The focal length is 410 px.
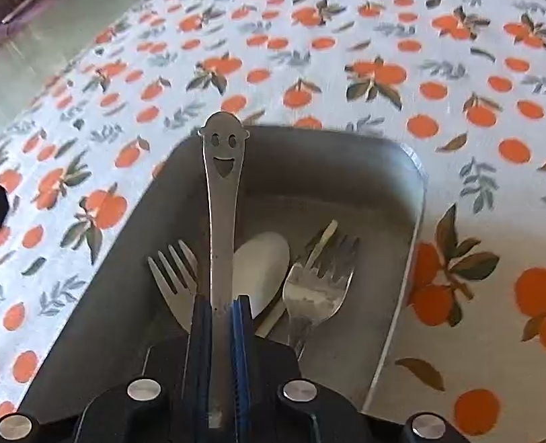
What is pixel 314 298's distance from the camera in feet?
0.55

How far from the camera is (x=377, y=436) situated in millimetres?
74

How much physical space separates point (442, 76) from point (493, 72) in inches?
1.67

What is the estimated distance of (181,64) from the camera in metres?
0.36

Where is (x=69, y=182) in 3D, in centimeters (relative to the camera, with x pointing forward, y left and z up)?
(29.7, 15.9, 3.0)

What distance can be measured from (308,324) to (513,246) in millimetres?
112

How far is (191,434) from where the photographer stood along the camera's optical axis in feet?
0.23

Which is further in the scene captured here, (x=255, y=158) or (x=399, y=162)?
(x=255, y=158)

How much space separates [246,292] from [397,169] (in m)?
0.09

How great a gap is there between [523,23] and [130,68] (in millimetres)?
390

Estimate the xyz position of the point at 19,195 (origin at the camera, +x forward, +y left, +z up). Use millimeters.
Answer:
(306, 215, 21)

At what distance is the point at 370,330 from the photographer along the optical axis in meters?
0.18

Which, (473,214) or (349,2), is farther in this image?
(349,2)

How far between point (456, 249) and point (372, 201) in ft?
0.16

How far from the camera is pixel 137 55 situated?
1.323ft

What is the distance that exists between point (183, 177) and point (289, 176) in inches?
2.17

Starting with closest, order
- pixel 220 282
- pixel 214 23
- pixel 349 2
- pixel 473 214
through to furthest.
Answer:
pixel 220 282 < pixel 473 214 < pixel 349 2 < pixel 214 23

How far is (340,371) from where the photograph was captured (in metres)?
0.17

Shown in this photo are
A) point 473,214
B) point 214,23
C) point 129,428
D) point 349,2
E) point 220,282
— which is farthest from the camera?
point 214,23

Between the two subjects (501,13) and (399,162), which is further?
(501,13)

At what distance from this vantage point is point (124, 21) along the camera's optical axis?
0.49m

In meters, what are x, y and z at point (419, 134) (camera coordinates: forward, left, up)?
(0.243, -0.092, 0.053)

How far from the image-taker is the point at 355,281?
0.636 feet
